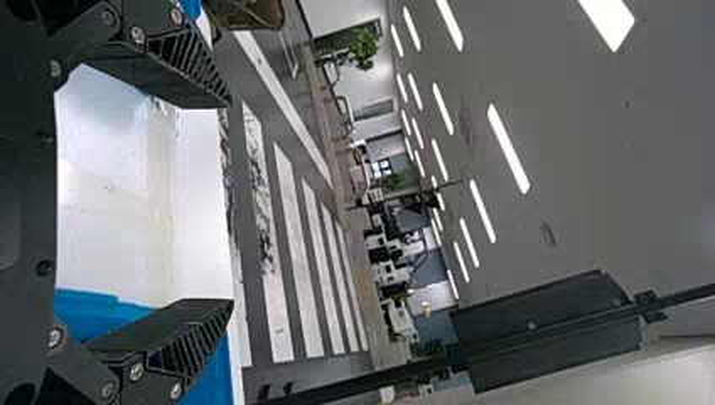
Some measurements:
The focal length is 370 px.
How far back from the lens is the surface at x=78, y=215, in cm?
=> 36.1 cm
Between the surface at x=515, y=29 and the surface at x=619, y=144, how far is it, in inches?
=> 68.5 in
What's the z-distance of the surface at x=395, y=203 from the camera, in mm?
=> 7648 mm
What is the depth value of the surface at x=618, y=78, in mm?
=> 2469 mm
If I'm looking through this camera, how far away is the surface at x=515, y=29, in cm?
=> 371.2 cm
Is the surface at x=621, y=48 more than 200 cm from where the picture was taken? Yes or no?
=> yes
